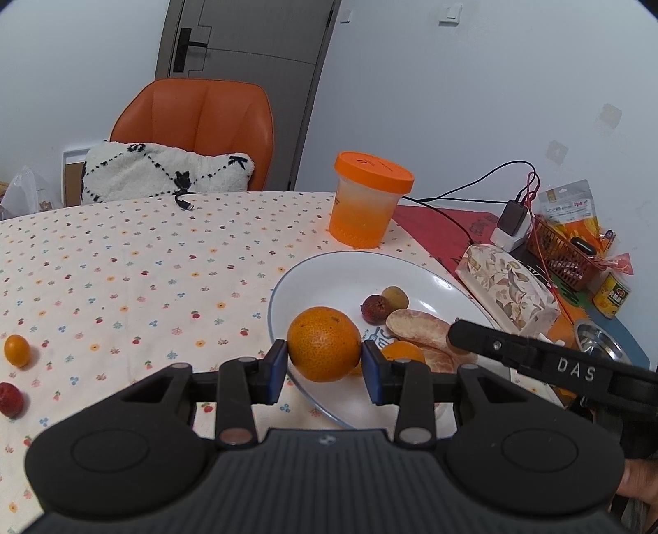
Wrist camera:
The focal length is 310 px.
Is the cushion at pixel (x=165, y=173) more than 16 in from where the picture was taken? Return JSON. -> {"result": true}
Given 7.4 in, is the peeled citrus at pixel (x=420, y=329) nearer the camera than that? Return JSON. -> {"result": false}
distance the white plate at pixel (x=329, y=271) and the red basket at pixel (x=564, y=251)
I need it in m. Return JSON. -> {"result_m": 0.577}
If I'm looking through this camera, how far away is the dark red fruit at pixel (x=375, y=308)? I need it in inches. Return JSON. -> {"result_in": 10.6}
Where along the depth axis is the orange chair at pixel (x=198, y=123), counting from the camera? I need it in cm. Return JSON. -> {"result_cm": 74.4}
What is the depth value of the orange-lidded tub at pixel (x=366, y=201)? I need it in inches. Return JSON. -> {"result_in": 14.3}
